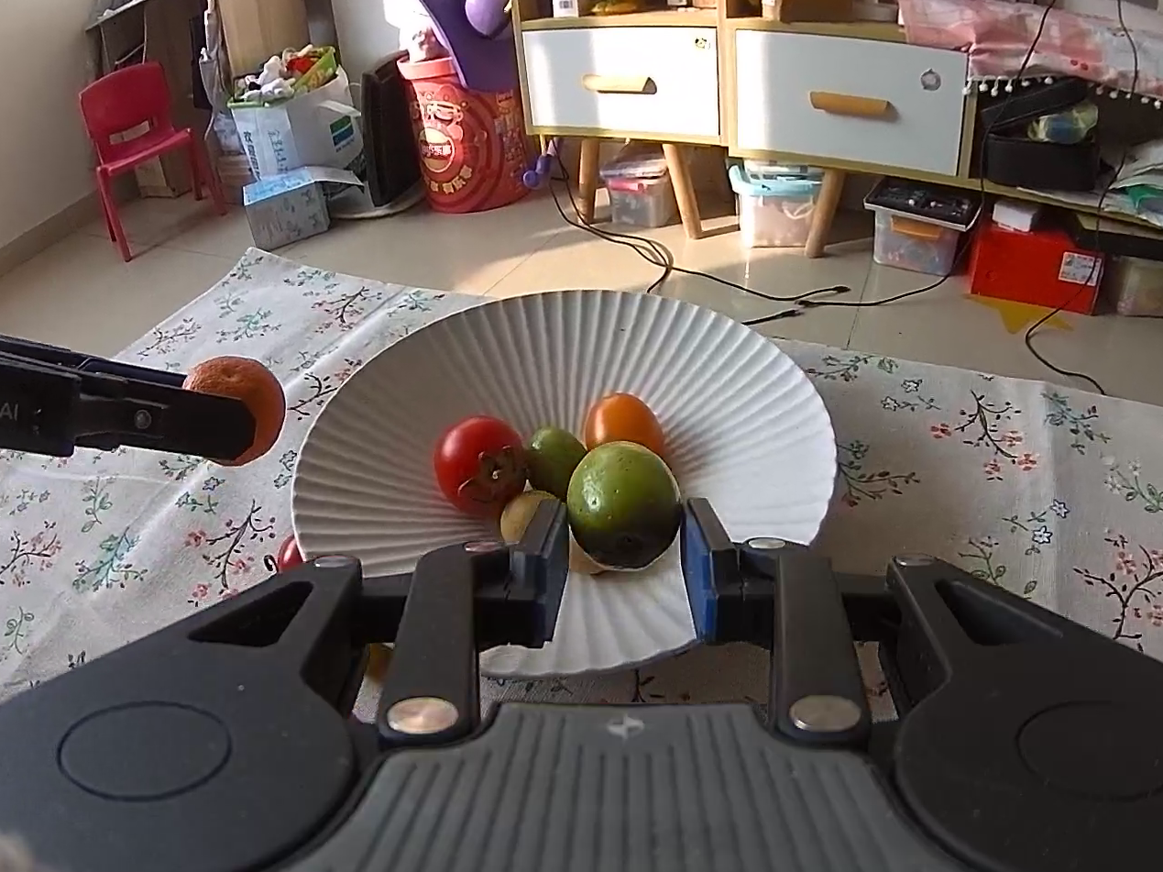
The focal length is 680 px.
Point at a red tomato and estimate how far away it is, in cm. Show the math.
Position in the image: (477, 456)
Opposite edges: (446, 498), (513, 431)
Apparent size = √((513 - 446)² + (498 - 431)²) = 95 px
Physical size ≈ 3.5 cm
Distance = focal length × physical size / apparent size = 680 × 3.5 / 95 = 25.1 cm
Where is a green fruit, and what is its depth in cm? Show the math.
Position in the image: (619, 493)
Opposite edges: (623, 442), (623, 568)
Apparent size = 568 - 442 = 126 px
Physical size ≈ 2.8 cm
Distance = focal length × physical size / apparent size = 680 × 2.8 / 126 = 15.1 cm
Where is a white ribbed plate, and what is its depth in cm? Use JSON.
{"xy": [747, 427], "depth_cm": 27.0}
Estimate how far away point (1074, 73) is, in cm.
73.9
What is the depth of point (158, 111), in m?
1.573
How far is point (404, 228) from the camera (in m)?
1.352
